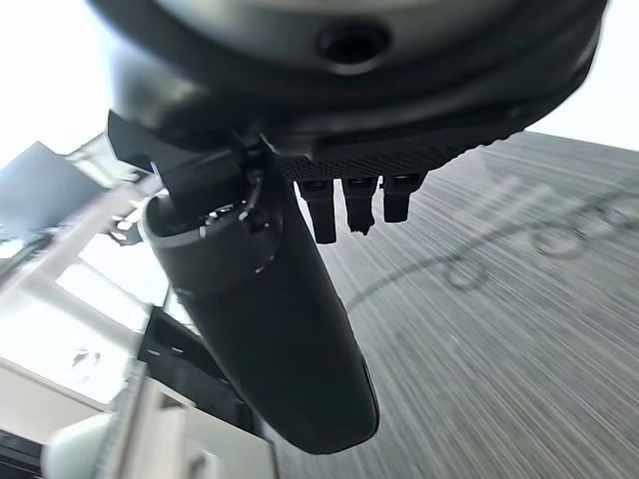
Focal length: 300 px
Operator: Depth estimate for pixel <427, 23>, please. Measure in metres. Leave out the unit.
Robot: 0.041
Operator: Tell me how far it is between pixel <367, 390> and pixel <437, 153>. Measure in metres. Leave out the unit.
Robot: 0.077
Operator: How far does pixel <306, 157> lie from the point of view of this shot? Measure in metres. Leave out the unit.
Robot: 0.064
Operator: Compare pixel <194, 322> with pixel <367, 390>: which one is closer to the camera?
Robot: pixel <194, 322>
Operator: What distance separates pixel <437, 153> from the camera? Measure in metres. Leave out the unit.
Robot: 0.063
